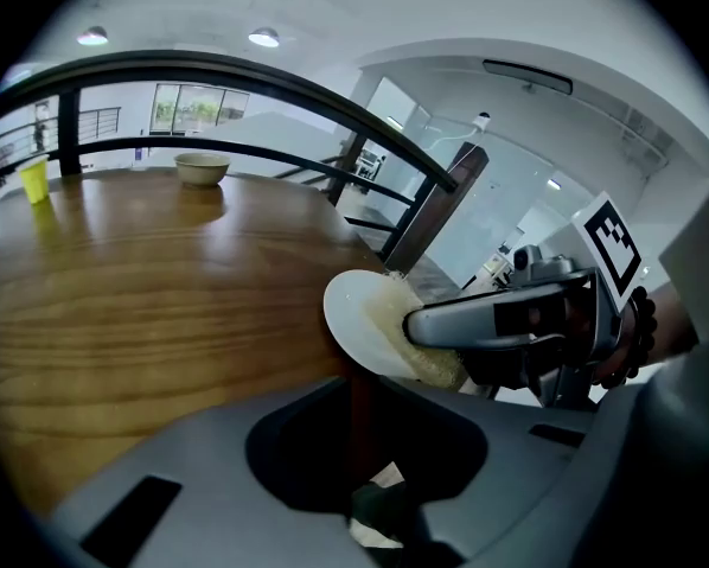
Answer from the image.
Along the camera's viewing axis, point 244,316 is 148 mm out.
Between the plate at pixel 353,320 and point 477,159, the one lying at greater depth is point 477,159.
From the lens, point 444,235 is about 3045 mm away.
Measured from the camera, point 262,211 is 290 mm away.
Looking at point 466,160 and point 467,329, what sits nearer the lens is point 467,329.
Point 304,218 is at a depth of 331 mm.
